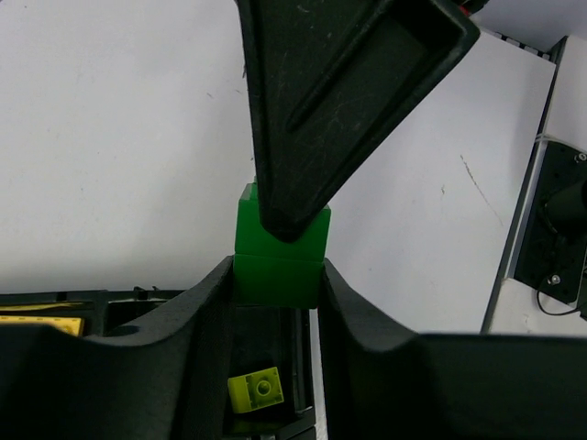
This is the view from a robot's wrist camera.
does the spot at pixel (359, 305) sit closer to the lens than the spot at pixel (539, 144) does
True or false?
Answer:
true
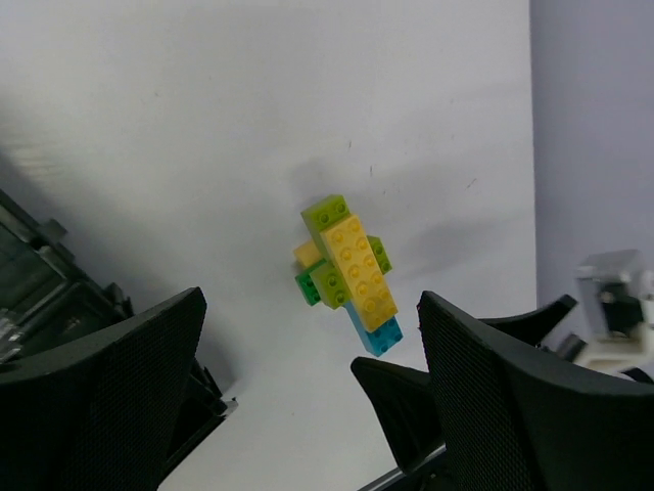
does the spot at pixel (404, 413) sit closer to the lens than the spot at pixel (639, 300) does
True or false?
Answer:
false
